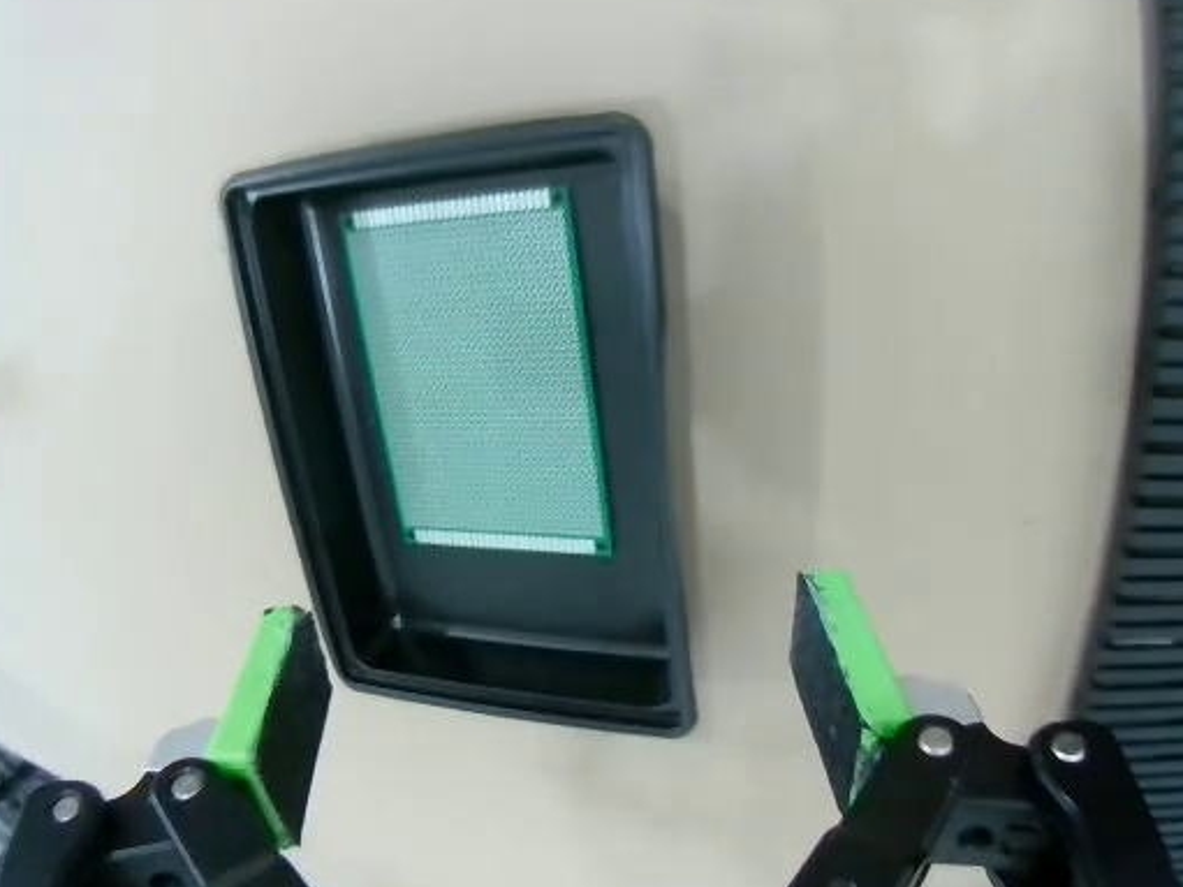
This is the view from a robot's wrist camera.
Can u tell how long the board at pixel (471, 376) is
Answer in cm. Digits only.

12.0

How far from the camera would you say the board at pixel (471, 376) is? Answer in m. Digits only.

0.267

